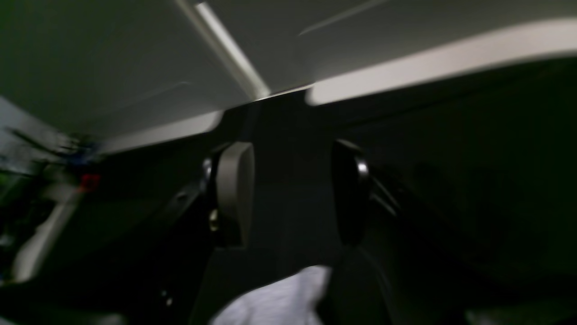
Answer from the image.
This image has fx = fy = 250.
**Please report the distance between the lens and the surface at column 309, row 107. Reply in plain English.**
Looks like 44.6 centimetres.

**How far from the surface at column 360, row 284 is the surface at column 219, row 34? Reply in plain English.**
Somewhere around 42.7 centimetres.

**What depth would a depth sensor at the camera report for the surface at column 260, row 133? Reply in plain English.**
It's about 46.3 centimetres away.

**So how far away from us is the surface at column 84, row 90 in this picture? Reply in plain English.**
56.8 centimetres.

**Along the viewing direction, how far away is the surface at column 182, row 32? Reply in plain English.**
Maybe 42.3 centimetres.

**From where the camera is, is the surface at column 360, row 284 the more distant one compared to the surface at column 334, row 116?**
No

